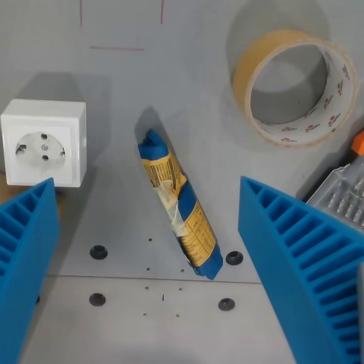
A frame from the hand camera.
Q: what is distance of the white square wall socket located at [43, 143] to the camera
Report lengths in m.
A: 0.382
Q: Please determine how far apart the white square wall socket located at [43, 143] and the slim blue-and-yellow crinkled plastic bag located at [179, 204] are. Report lengths in m.
A: 0.131
Q: how long is the thing, the slim blue-and-yellow crinkled plastic bag located at [179, 204]
Report lengths in m.
A: 0.155
